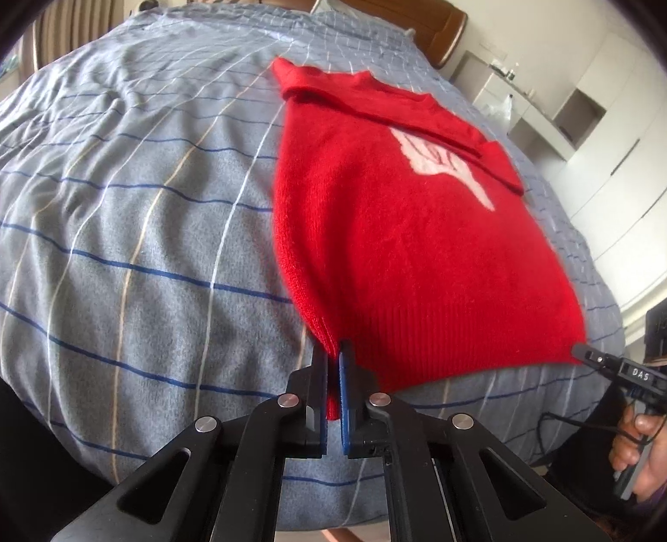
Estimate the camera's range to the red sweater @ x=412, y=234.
about 17.7 cm
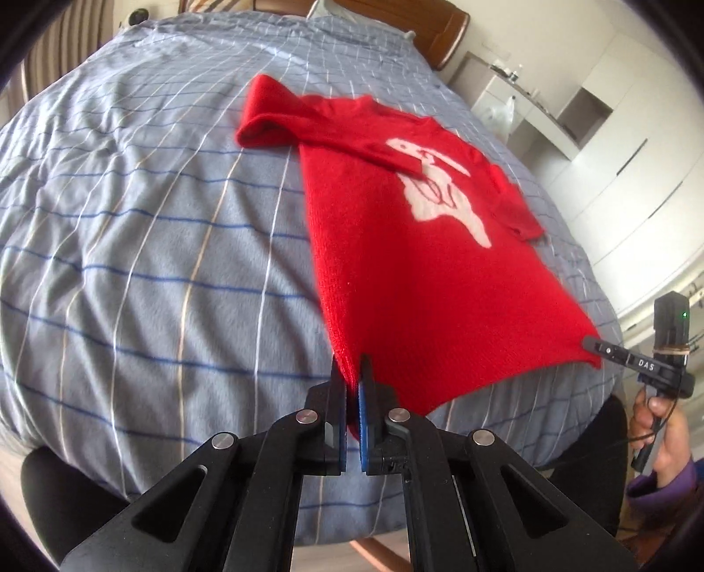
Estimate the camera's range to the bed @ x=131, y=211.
about 14.7 cm
